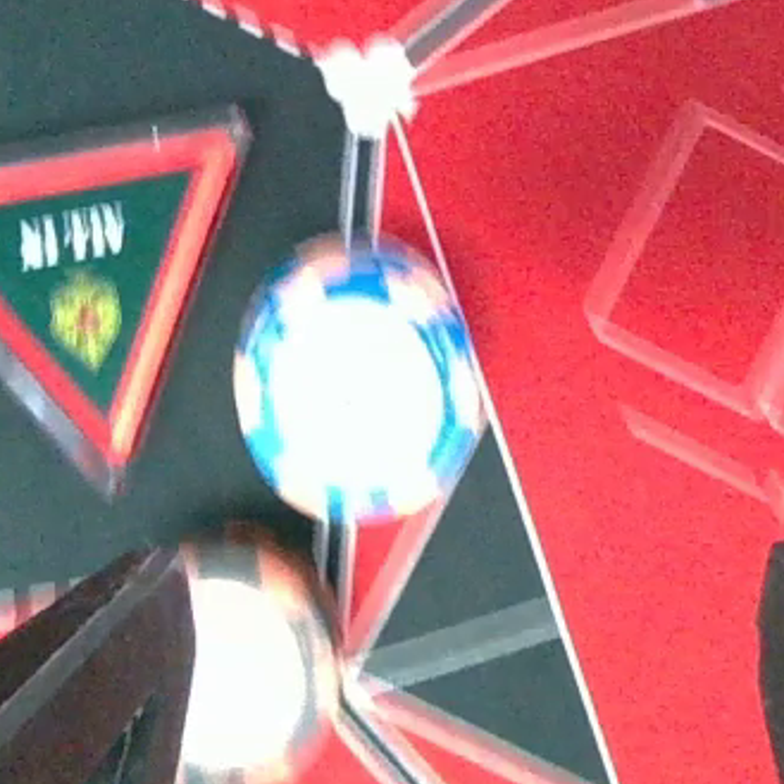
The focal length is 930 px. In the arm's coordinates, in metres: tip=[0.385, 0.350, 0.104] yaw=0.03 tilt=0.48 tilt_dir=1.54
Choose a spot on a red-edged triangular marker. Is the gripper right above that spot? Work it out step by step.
Red-edged triangular marker: at (60, 253)
Spot straight below the gripper: (460, 470)
Error right in the image: about -0.073 m
Error up in the image: about 0.040 m
Image right, in the arm's axes = (cos(yaw), sin(yaw)) = (cos(0.03), sin(0.03)) = (1.000, 0.030)
Image up, in the arm's axes = (-sin(yaw), cos(yaw)) = (-0.030, 1.000)
Move = error right * image right + error up * image up = -0.073 * (1.000, 0.030) + 0.040 * (-0.030, 1.000) = (-0.074, 0.038) m
New position = tip + move = (0.385, 0.350) + (-0.074, 0.038) = (0.311, 0.388) m
Length of the move = sqrt((-0.074)^2 + 0.038^2) = 0.083 m
Lined up (within 0.02 m)? 0.083 >= 0.02, so no
